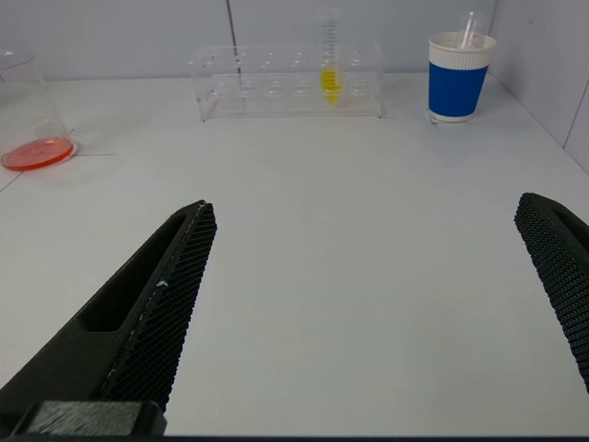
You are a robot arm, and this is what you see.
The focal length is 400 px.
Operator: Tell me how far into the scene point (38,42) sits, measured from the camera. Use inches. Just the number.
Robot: 26.7
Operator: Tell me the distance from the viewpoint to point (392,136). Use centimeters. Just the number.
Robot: 46.6
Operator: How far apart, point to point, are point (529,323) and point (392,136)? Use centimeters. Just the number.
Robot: 27.8
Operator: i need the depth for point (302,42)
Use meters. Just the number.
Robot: 0.642
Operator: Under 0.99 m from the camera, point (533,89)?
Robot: Yep.
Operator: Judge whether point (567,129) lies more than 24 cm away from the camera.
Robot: Yep.
